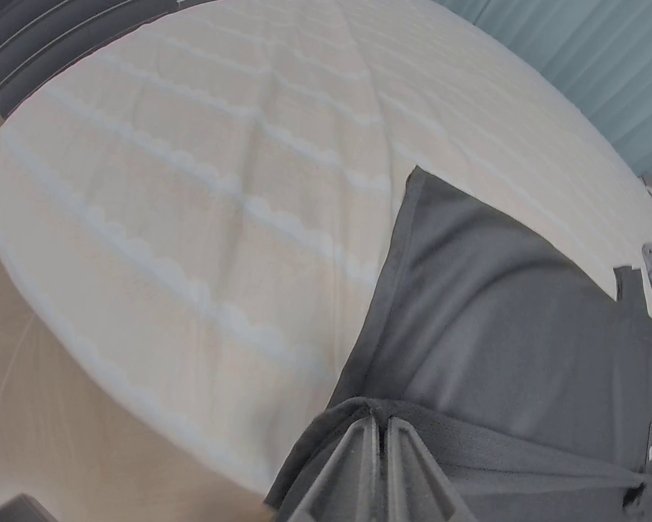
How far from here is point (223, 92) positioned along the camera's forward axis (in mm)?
246

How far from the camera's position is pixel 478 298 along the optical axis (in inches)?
7.31

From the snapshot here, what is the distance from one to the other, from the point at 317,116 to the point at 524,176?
0.29 m

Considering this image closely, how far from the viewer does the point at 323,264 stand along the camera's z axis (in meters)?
0.18

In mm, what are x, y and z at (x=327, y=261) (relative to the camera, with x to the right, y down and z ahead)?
(1, 0, 186)

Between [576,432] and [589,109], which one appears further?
[589,109]

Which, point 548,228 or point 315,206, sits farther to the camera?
point 548,228

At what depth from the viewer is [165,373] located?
0.14 m

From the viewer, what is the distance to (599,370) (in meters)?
0.18

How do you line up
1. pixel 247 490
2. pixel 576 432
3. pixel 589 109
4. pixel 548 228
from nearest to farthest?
pixel 247 490, pixel 576 432, pixel 548 228, pixel 589 109

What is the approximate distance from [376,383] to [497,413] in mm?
106

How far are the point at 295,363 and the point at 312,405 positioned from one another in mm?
28

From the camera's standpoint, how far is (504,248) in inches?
8.21

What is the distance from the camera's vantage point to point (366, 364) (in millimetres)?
150

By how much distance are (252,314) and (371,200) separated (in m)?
0.13

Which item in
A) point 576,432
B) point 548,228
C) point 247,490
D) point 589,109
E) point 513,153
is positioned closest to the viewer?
point 247,490

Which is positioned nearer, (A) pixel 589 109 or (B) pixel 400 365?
(B) pixel 400 365

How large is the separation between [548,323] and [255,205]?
0.29 m

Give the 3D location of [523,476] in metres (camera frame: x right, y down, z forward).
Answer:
(0.139, 0.160, 0.114)

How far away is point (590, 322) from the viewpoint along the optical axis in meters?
0.20

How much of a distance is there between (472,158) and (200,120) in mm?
298

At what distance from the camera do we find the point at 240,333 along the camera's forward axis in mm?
158

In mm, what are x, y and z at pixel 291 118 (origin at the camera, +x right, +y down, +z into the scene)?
(-37, -139, 243)
